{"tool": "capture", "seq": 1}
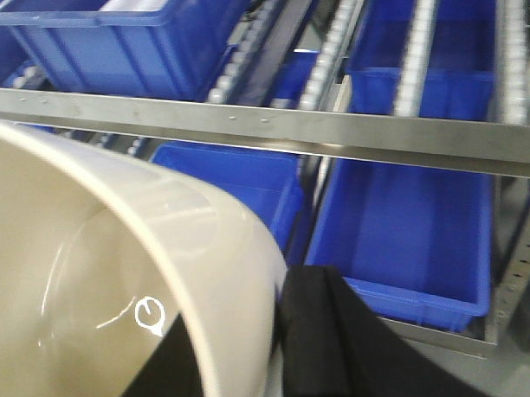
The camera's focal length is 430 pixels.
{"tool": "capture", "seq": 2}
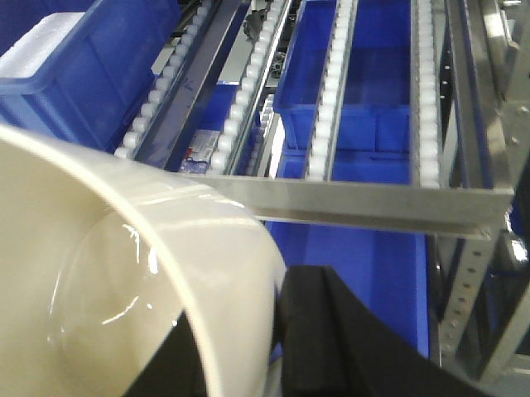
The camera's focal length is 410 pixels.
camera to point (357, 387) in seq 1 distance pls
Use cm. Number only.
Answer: 7.1
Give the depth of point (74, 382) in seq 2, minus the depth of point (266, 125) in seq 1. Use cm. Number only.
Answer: -49.9
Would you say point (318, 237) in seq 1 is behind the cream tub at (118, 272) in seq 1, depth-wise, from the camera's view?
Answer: yes
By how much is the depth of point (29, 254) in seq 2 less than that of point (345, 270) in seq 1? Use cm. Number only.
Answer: 93.4
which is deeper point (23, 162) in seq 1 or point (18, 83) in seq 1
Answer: point (18, 83) in seq 1
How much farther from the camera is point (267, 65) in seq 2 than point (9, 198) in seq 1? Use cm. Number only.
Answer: 62.0
